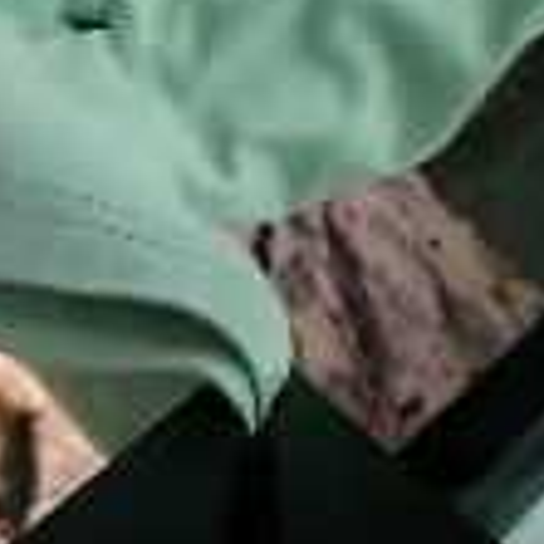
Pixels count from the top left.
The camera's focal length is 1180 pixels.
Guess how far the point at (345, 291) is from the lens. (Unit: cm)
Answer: 54.6
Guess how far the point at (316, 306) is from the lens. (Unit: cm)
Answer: 53.4
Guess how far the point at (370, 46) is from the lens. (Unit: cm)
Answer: 46.0
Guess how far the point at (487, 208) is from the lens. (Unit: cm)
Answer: 60.6
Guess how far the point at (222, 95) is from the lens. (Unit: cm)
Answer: 42.3
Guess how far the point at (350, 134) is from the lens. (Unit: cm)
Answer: 45.5
